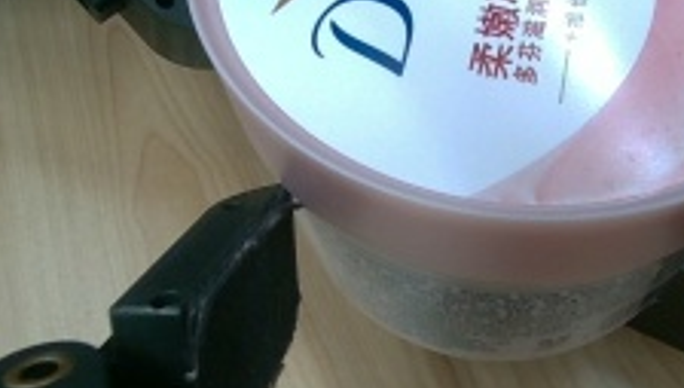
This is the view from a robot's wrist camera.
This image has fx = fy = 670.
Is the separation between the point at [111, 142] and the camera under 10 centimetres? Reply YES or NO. NO
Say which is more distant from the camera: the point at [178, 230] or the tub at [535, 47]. point at [178, 230]
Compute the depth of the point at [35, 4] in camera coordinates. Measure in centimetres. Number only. 28.7
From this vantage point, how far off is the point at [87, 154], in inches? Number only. 9.5
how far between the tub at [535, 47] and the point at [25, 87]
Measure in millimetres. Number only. 235
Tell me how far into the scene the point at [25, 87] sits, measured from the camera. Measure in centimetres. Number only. 26.3
